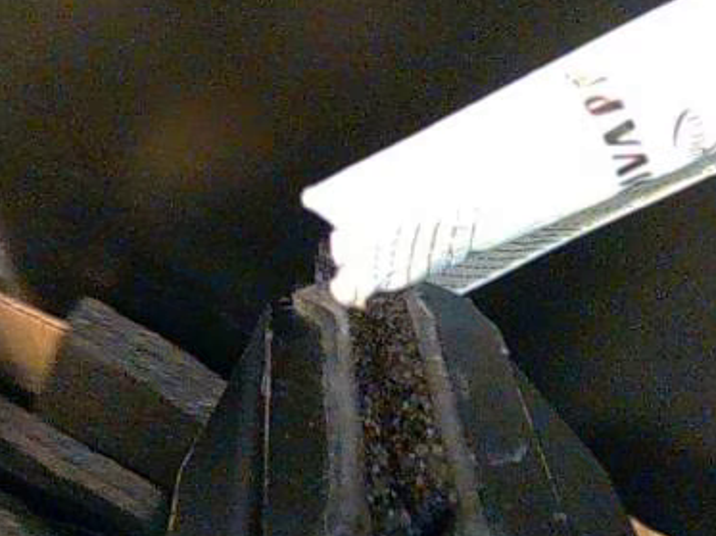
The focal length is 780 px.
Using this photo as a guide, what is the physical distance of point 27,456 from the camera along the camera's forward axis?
394 millimetres

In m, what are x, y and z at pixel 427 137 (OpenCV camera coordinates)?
(0.008, -0.016, 0.096)

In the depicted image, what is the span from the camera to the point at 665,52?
3.46 inches

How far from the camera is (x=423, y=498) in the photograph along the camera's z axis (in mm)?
68

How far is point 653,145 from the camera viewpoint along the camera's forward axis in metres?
0.088

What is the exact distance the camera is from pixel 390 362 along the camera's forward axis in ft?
0.267

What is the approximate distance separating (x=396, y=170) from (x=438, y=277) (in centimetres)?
1.4

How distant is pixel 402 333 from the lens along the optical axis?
0.276 feet

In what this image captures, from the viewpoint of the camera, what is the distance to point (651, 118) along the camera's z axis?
88 millimetres

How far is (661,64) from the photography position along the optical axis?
0.288 feet

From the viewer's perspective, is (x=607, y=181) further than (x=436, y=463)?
Yes

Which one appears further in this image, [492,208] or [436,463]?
[492,208]

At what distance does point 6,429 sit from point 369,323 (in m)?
0.368

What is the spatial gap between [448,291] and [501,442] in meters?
0.022

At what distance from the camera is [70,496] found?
1.293ft

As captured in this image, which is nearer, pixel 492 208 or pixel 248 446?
pixel 248 446

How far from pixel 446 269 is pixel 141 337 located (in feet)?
0.833

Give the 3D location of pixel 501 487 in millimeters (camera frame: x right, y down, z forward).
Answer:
(12, 18, 67)

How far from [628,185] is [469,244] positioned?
0.74 inches

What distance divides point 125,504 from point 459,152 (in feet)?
1.136

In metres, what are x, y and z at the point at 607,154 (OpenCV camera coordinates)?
(0.028, -0.013, 0.090)
